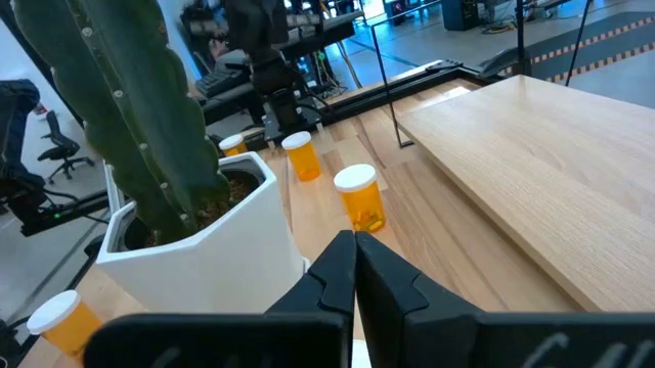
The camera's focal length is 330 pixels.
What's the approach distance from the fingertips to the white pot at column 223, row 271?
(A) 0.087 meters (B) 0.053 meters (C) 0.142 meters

(A)

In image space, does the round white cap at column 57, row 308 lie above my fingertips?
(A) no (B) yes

(A)

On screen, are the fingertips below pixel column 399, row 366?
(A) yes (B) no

(B)

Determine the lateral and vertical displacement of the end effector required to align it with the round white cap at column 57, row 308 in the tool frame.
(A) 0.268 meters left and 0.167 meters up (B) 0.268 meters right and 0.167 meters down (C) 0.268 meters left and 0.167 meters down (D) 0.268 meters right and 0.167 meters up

(C)

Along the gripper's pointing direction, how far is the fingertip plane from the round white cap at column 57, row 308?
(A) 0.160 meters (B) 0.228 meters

(A)

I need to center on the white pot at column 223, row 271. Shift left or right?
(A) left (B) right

(A)

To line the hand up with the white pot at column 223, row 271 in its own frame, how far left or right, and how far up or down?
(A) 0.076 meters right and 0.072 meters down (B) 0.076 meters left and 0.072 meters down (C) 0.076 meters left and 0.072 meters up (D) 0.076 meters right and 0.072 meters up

(B)

